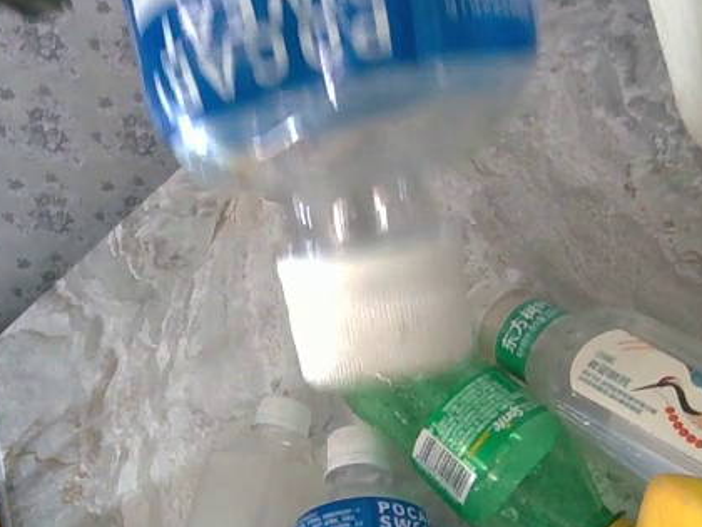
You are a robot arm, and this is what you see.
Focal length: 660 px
[request] In the camera's view, which direction should the gripper travel to get farther from the green bottle at <485, 449>, right or left?
[reply] Left
[request] If a marble started at the green bottle at <485, 449> and rolled straight toward the right edge of the photo, would it cross the photo's centre line?
[reply] No
